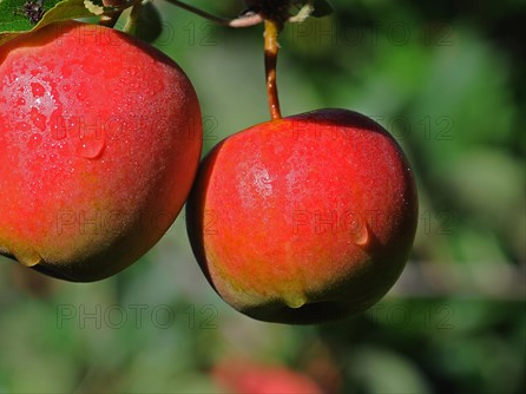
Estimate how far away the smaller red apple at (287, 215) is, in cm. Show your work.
Edges: (186, 215), (418, 215)
Actual span ≈ 6.2 cm
Span in the image = 418 − 186 = 232 px
Focal length ≈ 4330 px
Distance = focal length × actual span / span in the image = 4330 × 6.2 / 232 = 115.7 cm
